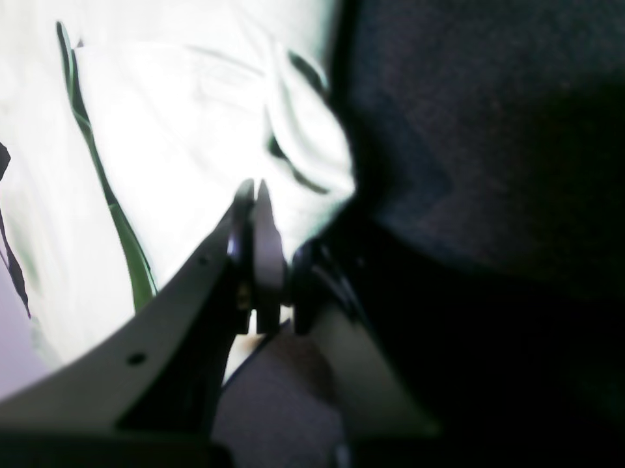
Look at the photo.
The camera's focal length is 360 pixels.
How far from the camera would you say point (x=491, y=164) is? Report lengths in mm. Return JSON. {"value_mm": 75}
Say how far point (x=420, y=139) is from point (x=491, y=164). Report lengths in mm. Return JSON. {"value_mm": 16}
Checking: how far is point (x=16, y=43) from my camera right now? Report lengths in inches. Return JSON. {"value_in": 9.2}
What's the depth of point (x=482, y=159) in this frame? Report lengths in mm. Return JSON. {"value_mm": 75}
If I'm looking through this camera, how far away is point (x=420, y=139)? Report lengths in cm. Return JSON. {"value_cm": 8.2}
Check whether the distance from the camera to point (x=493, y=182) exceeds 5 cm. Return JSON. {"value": true}
